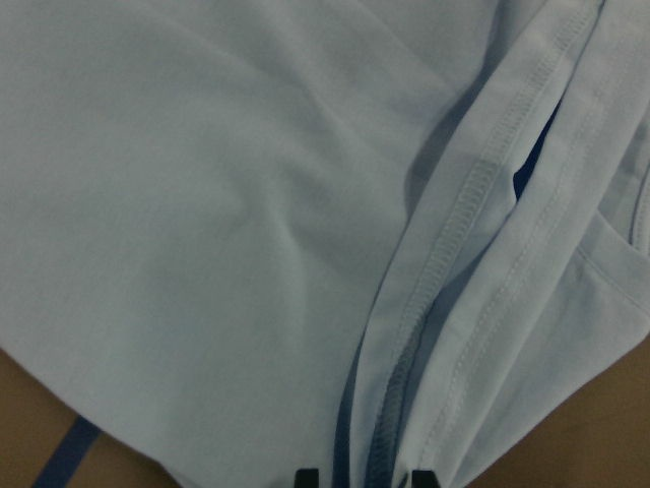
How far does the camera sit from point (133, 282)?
0.557 ft

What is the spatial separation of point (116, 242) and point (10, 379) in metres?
0.059

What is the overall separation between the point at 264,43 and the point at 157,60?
4.3 cm

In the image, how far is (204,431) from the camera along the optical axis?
163 mm

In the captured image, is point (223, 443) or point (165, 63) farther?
point (165, 63)

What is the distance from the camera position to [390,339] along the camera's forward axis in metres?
0.172

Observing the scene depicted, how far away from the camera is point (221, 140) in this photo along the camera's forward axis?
18.2 cm

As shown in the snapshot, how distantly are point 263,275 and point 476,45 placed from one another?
130 mm

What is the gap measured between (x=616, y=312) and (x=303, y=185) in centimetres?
13.2

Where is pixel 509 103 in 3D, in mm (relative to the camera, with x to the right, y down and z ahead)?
(70, -53, 179)

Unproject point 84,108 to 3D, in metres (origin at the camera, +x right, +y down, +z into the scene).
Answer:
(-0.092, -0.051, 0.179)

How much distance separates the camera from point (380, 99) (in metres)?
0.190

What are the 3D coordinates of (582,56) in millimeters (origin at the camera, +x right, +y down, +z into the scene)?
(105, -76, 192)

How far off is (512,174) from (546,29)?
2.66 inches

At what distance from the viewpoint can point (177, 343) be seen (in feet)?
0.550

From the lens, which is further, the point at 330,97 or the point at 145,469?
the point at 330,97

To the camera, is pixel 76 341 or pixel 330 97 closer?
pixel 76 341

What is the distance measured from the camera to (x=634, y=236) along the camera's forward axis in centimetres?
19.1

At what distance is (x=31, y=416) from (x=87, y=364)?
0.99 inches

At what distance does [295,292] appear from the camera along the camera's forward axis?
17.4cm

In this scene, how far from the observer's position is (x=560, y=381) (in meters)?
0.178
